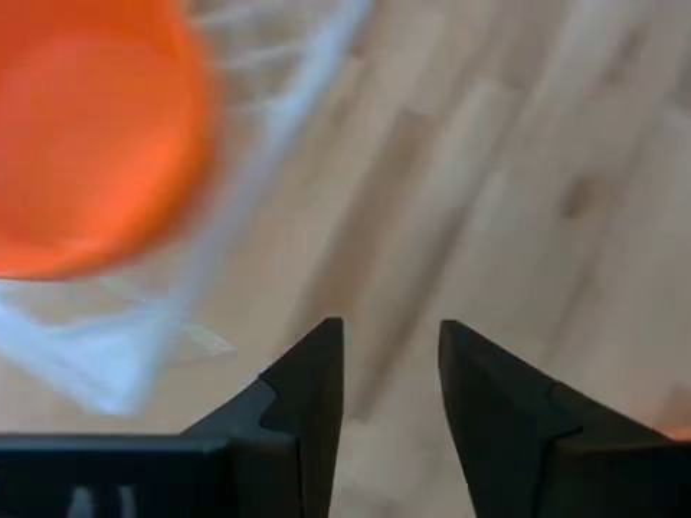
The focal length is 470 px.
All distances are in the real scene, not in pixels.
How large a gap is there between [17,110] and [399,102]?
0.834 ft

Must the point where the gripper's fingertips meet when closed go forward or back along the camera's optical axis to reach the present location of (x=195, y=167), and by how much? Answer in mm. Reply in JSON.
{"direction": "forward", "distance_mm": 55}

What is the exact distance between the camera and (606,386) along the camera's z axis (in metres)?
0.333

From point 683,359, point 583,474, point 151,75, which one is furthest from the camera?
point 683,359

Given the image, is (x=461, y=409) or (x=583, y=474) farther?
(x=461, y=409)

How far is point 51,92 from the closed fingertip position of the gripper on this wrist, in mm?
175

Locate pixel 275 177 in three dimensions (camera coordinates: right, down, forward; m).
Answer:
(-0.054, -0.063, 0.364)

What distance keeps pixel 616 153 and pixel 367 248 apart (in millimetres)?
203

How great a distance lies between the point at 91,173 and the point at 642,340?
0.364 m

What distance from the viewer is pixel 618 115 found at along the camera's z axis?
1.148ft

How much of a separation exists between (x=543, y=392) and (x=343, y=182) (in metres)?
0.303

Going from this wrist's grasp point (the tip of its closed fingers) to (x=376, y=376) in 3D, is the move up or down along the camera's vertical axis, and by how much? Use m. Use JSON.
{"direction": "down", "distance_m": 0.067}

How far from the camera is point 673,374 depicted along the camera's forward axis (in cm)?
33.1

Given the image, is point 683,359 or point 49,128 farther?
point 683,359

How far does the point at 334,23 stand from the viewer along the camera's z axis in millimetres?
372

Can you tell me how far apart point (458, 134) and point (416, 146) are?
0.033 m

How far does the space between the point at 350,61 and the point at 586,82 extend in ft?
0.603

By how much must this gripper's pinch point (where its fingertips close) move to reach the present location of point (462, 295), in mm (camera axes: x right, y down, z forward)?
(75, 8, 238)

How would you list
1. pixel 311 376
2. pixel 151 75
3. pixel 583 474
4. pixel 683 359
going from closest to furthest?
pixel 583 474, pixel 311 376, pixel 151 75, pixel 683 359

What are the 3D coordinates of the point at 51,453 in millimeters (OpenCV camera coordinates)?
(-22, 14, 34)

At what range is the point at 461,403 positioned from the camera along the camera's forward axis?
3.53 inches

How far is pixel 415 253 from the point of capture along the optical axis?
35.2cm

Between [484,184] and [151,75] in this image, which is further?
[484,184]

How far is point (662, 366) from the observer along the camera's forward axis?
33.2 centimetres

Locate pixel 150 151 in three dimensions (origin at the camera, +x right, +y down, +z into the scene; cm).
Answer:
(-7.4, -4.1, 17.7)

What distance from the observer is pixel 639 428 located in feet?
0.208

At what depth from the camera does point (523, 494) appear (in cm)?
6.6
